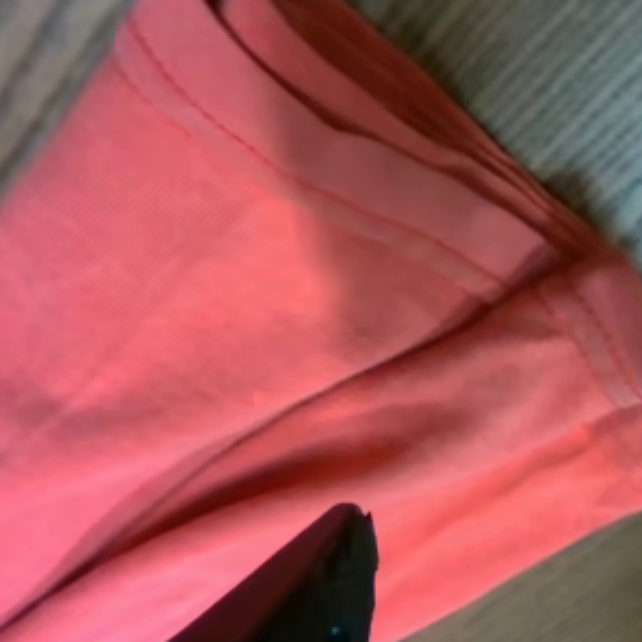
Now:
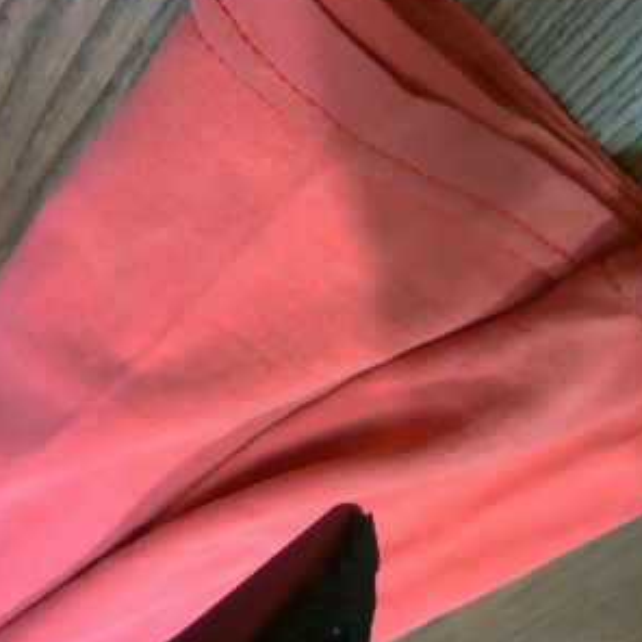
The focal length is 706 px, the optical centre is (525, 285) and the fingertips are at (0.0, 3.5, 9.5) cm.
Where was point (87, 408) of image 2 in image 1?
[19, 448]
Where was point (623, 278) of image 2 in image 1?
[555, 302]
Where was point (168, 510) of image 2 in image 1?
[110, 547]
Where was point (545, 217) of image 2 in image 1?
[477, 245]
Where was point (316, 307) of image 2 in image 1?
[252, 339]
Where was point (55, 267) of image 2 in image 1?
out of view
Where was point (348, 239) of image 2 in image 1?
[281, 272]
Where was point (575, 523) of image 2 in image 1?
[527, 543]
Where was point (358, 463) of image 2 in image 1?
[302, 492]
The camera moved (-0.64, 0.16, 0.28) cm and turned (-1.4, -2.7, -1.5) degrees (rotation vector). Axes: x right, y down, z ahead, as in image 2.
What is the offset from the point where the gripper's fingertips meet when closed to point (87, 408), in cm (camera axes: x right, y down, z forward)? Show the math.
In image 1: (19, 448)
Lens distortion: small, but the point shifts too little to triangulate reliably
Depth by eye ≈ 16.2 cm
Right of the camera = (x - centre x) × depth / focal length = (87 - 525) × 16.2 / 706 = -10.1 cm
Down from the camera = (y - centre y) × depth / focal length = (408 - 285) × 16.2 / 706 = 2.8 cm
Offset = (right, down, depth) - fingertips = (-10.1, 2.8, 16.2) - (0.0, 3.5, 9.5) = (-10.1, -0.7, 6.7) cm
Between the fingers? no
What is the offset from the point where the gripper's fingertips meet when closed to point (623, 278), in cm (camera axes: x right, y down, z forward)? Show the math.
In image 1: (555, 302)
Lens distortion: small
With the camera's turn undone = (555, 302) rotated by (1.4, 2.7, 1.5) degrees = (588, 286)
Disparity in x = 588 - 623 = -35 px
Pixels from centre = 588 - 525 = 63 px
Depth = (focal length × move right - pixels from centre × move ahead) / disparity = (706 × (-0.64) - 63 × 0.28) / (-35) = (-451.84 - 17.64) / (-35) = -469.48 / (-35) = 13.4 cm
Right of the camera = (x - centre x) × depth / focal length = (623 - 525) × 13.4 / 706 = 1.9 cm
Down from the camera = (y - centre y) × depth / focal length = (278 - 285) × 13.4 / 706 = -0.1 cm
Offset = (right, down, depth) - fingertips = (1.9, -0.1, 13.4) - (0.0, 3.5, 9.5) = (1.9, -3.6, 3.9) cm
Between the fingers? no
